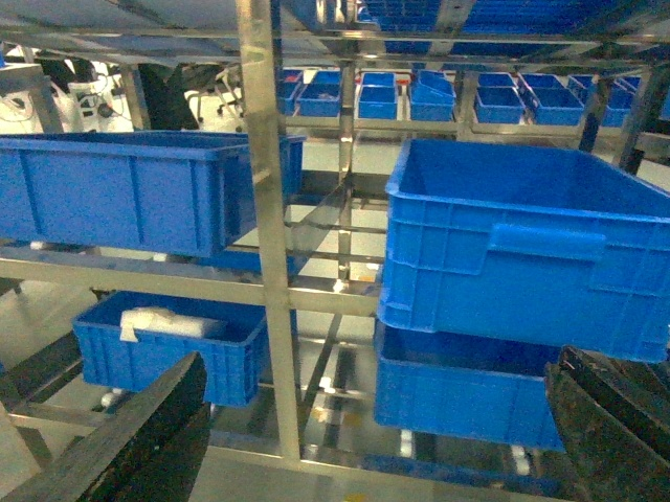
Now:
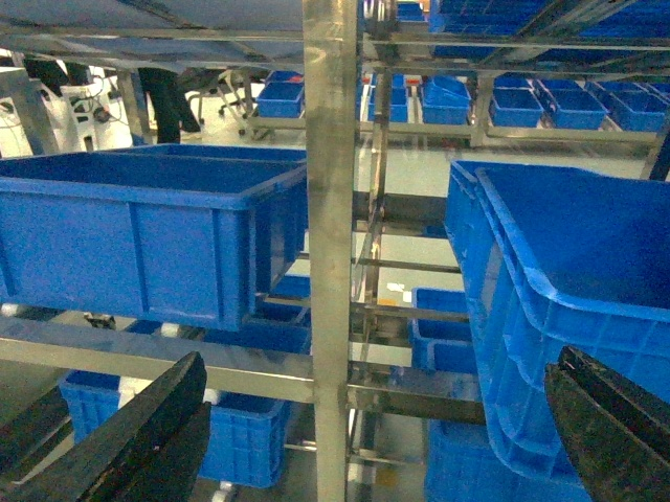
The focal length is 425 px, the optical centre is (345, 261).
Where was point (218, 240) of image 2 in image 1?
[194, 183]
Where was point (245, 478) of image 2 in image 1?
[225, 399]
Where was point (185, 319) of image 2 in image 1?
[171, 248]
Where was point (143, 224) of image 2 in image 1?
[139, 174]
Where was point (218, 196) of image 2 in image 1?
[194, 150]
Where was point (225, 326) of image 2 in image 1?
[201, 251]
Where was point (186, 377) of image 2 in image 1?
on the gripper
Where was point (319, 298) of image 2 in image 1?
[263, 220]
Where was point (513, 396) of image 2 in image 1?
[387, 273]
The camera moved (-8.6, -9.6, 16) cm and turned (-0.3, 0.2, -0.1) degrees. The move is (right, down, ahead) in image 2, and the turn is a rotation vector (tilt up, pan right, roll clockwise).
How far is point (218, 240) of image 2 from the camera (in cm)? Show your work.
In image 1: (194, 183)
Lens distortion: small
Corrected for the turn = (194, 183) rotated by (0.3, -0.2, 0.1) degrees = (192, 180)
Parallax in y = 180 − 240 = -60 px
Pixels from centre = 180 − 261 = -81 px
Depth = (focal length × move down − pixels from centre × move ahead) ÷ parallax = (425 × (-9.6) − (-81) × 16) ÷ (-60) = (-4080 − (-1296)) ÷ (-60) = -2784 ÷ (-60) = 46.4 cm
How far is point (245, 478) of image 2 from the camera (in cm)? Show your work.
In image 1: (225, 399)
Lens distortion: small
Corrected for the turn = (225, 399) rotated by (0.3, -0.2, 0.1) degrees = (223, 396)
Parallax in y = 396 − 478 = -82 px
Pixels from centre = 396 − 261 = 135 px
Depth = (focal length × move down − pixels from centre × move ahead) ÷ parallax = (425 × (-9.6) − 135 × 16) ÷ (-82) = (-4080 − 2160) ÷ (-82) = -6240 ÷ (-82) = 76.1 cm
